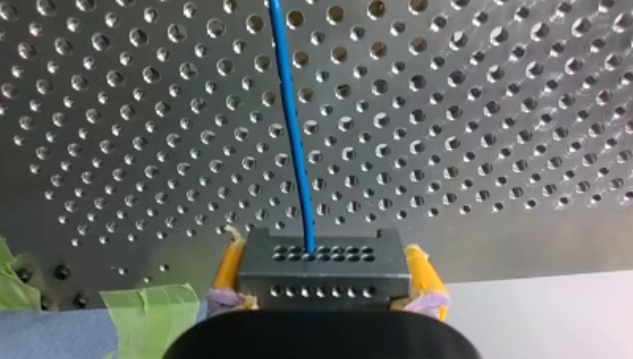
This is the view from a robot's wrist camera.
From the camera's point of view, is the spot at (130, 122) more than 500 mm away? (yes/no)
No.
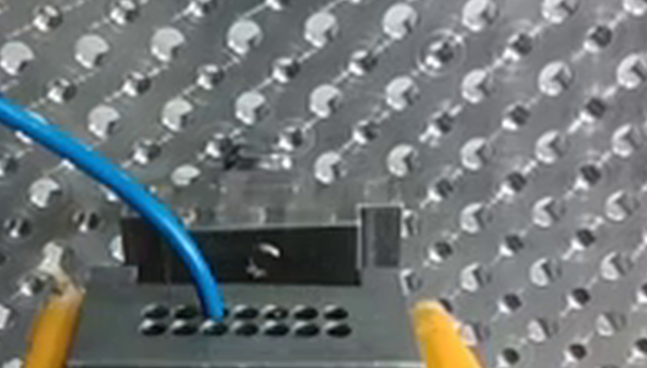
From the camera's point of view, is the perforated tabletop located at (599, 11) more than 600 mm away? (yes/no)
No.
